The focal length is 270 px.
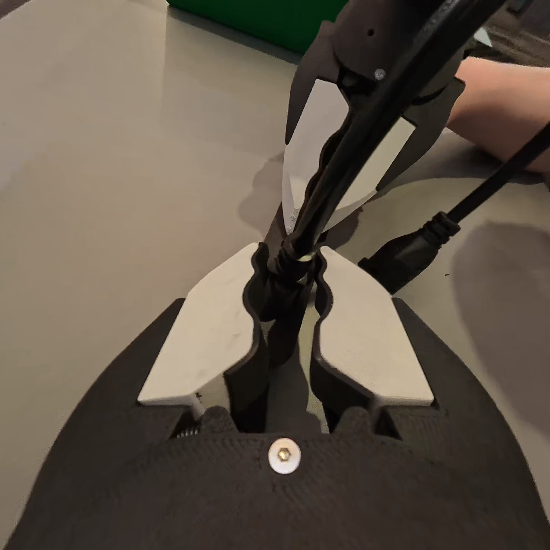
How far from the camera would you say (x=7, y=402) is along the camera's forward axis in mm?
138

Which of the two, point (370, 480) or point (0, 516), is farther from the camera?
point (0, 516)

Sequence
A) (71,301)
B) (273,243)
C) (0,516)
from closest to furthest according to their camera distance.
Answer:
(0,516)
(71,301)
(273,243)

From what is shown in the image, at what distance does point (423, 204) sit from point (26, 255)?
30.3 cm

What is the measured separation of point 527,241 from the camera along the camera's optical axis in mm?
257

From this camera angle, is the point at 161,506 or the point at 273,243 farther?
the point at 273,243

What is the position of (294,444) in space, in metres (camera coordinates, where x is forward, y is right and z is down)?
(0.053, 0.004, 0.032)

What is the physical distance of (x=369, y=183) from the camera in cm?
15.6

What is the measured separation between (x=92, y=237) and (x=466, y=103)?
0.318 m

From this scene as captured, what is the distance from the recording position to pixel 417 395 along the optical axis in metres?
0.062

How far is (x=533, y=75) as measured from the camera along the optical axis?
0.744 ft

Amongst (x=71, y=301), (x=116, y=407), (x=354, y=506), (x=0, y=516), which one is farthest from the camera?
(x=71, y=301)

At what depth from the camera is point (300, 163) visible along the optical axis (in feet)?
0.539

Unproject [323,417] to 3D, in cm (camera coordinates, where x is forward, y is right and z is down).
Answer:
(15.8, 2.9, 8.2)

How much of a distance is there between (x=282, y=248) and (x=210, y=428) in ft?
0.250

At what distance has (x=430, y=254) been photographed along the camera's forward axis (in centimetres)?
17.3

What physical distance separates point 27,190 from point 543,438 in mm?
376

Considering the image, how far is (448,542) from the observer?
0.040 m

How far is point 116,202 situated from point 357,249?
178 mm

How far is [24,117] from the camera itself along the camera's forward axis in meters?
0.205

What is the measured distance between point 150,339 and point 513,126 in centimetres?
35.5

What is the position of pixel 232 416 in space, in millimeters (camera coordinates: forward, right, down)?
(150, -21, 75)

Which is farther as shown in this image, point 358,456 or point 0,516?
point 0,516
